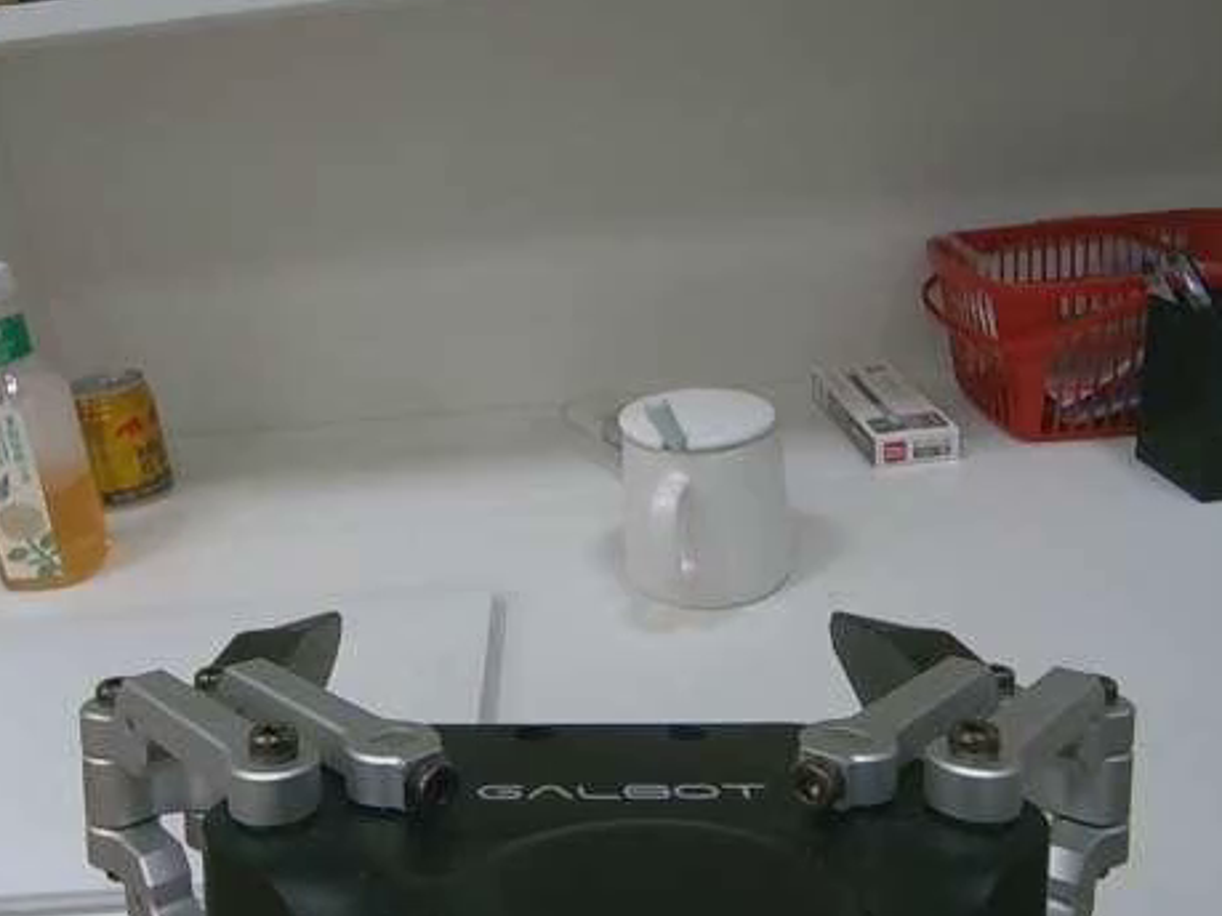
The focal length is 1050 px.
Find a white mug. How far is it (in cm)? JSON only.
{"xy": [704, 496], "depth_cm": 53.5}
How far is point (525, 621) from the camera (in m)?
0.567
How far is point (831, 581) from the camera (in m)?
0.571
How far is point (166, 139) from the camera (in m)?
0.829
